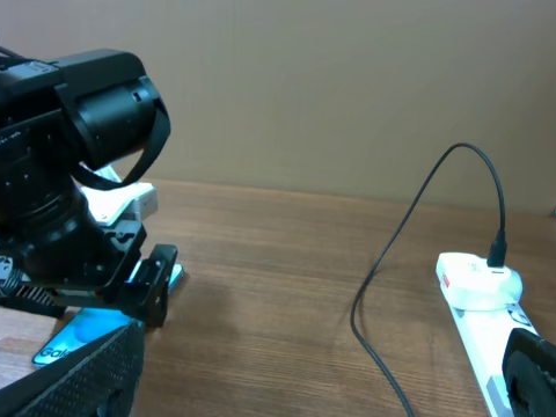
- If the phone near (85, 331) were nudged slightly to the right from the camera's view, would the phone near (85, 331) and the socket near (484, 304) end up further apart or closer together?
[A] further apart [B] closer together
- B
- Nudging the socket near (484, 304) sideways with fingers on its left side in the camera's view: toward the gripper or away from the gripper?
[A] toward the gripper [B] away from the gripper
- B
